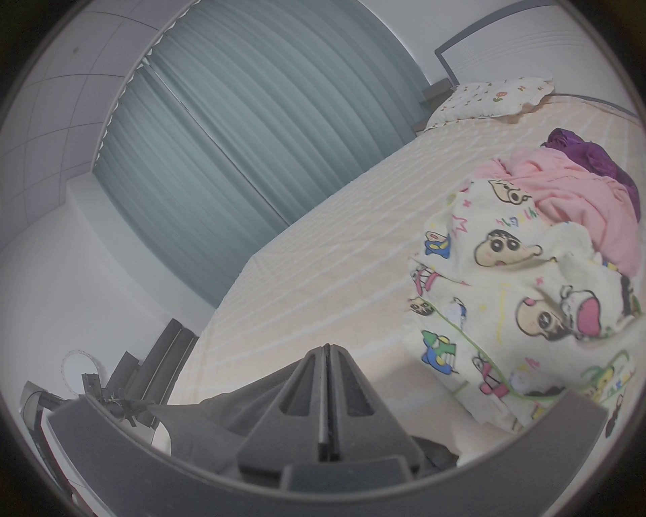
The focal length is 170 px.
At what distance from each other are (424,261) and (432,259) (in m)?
0.011

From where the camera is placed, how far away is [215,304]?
2.139 m

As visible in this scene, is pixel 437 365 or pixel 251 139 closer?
pixel 437 365

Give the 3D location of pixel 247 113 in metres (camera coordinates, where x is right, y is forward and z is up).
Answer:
(-0.592, 1.055, 1.137)

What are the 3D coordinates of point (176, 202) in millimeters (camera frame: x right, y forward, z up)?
(-1495, 1402, 570)

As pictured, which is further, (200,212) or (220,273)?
(220,273)

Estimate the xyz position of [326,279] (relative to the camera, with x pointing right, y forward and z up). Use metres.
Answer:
(0.008, 0.389, -0.046)

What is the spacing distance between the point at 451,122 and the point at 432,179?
2.083ft

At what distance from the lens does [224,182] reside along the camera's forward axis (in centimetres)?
134.5

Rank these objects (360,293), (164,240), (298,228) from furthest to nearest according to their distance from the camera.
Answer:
1. (164,240)
2. (298,228)
3. (360,293)

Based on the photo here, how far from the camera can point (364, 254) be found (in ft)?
1.204

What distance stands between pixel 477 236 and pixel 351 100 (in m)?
1.500

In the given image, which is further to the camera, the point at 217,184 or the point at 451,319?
the point at 217,184

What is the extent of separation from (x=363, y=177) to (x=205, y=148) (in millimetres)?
1364

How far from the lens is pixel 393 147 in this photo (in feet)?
3.978

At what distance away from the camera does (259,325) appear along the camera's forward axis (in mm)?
424

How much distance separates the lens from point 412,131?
1144 millimetres

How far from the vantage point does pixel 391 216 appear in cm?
40.3

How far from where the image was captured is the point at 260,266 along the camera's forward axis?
88.1 cm

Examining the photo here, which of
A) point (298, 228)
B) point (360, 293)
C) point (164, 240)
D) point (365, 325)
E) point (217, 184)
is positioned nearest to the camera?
point (365, 325)

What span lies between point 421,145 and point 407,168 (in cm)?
28.6

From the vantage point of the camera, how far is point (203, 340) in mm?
629

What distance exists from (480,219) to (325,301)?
0.909 ft
